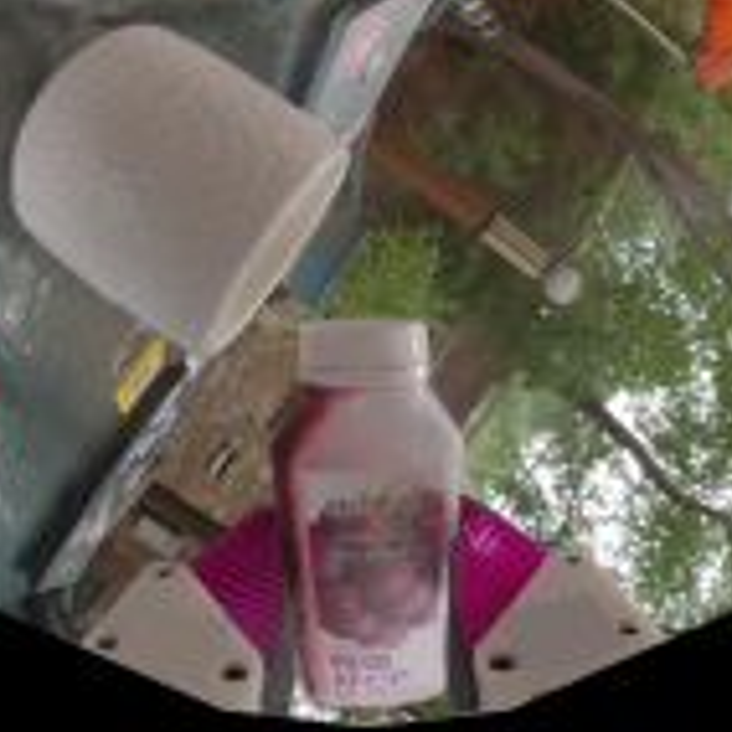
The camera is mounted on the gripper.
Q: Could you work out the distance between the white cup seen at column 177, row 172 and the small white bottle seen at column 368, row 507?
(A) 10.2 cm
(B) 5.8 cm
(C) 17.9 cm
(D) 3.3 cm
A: (A) 10.2 cm
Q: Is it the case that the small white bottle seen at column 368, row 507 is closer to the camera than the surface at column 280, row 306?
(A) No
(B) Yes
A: (B) Yes
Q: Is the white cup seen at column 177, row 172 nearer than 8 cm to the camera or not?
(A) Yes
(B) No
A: (B) No
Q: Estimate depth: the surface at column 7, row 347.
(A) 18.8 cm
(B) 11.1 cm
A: (A) 18.8 cm
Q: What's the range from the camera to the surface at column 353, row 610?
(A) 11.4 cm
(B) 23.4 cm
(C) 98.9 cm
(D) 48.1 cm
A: (A) 11.4 cm
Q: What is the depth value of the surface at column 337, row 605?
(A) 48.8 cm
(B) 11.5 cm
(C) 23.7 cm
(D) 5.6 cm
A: (B) 11.5 cm
